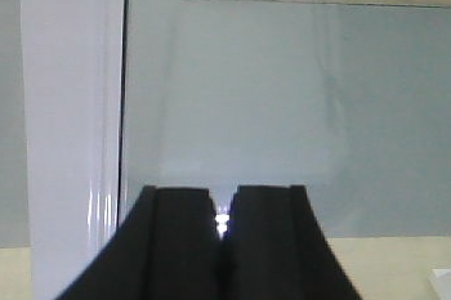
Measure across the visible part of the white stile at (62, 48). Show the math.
Real size ~ 7.8 cm
Endpoints: (22, 48), (121, 48)
Apparent size = 121 - 22 = 99 px
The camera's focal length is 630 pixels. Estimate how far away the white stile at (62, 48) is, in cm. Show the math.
Distance from the camera = focal length * real size / apparent size = 630 * 7.8 / 99 = 49.6 cm
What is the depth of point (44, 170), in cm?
56.6
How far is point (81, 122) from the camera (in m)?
0.54
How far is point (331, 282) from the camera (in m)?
0.09
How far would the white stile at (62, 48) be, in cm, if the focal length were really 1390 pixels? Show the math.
Distance from the camera = focal length * real size / apparent size = 1390 * 7.8 / 99 = 109.5 cm
